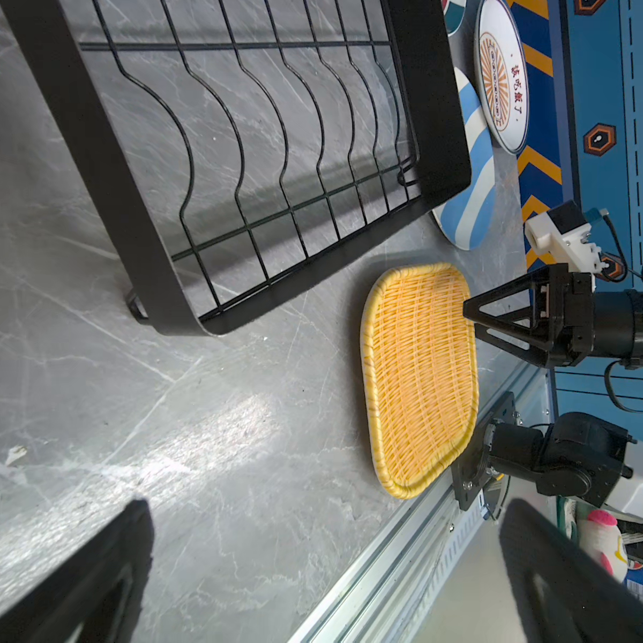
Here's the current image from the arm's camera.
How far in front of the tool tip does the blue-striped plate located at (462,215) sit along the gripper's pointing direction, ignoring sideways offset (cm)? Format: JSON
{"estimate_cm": 39.5}
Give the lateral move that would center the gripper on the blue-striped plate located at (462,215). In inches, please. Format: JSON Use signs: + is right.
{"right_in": 6.8}
